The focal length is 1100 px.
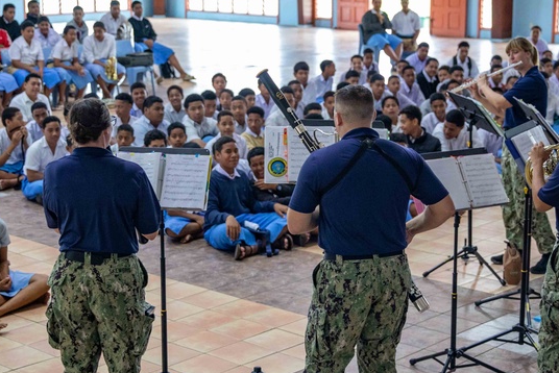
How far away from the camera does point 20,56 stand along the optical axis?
1603 cm

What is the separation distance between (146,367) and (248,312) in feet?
3.89

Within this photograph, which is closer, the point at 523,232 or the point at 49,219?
the point at 49,219

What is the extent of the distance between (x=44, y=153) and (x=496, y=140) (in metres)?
4.49

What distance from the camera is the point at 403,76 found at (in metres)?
13.8

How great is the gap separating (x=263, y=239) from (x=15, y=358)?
108 inches

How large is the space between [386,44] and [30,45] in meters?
6.50

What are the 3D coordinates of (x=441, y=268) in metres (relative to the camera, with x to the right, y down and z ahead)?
(1.25, 0.63, 8.38)

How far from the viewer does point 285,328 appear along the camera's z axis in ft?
23.0

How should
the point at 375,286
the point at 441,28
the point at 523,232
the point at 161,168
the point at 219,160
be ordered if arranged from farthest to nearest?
the point at 441,28 → the point at 219,160 → the point at 523,232 → the point at 161,168 → the point at 375,286

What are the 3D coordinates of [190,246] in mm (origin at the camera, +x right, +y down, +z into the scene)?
(-727, 491, 9038)

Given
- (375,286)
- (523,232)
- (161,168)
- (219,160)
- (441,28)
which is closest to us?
(375,286)

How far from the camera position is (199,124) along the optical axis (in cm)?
1121

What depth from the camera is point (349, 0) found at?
28254 mm

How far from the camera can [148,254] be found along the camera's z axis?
8811mm

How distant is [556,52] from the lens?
23.4 metres

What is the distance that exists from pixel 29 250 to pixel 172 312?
2.02 metres

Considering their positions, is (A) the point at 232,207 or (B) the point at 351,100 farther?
(A) the point at 232,207

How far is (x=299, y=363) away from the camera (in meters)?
6.38

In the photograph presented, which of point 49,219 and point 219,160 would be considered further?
point 219,160

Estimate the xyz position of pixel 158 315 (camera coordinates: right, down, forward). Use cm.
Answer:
(-80, 85, 730)

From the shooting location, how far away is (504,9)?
2467 centimetres

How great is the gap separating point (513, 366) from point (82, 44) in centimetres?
1195
